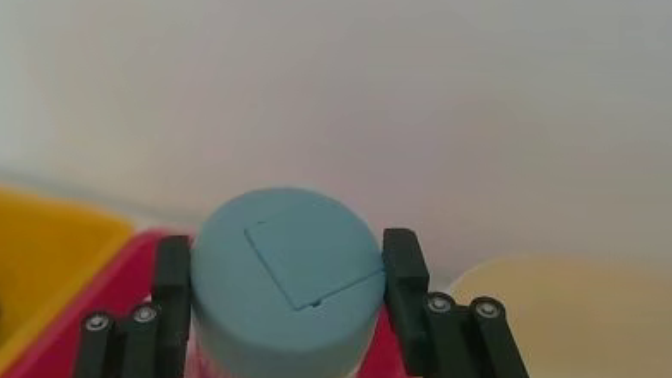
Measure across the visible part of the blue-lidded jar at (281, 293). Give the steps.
Real size ≈ 4.5 cm
Edges: (195, 301), (383, 285)
Apparent size = √((383 − 195)² + (301 − 285)²) = 189 px
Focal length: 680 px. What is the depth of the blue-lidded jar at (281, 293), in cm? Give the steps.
Distance from the camera = focal length × real size / apparent size = 680 × 4.5 / 189 = 16.2 cm
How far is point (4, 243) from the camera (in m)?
0.467
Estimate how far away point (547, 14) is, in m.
0.344
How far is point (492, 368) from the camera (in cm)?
13.7
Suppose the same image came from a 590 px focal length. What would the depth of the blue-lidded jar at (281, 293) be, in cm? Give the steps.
Distance from the camera = focal length × real size / apparent size = 590 × 4.5 / 189 = 14.0 cm
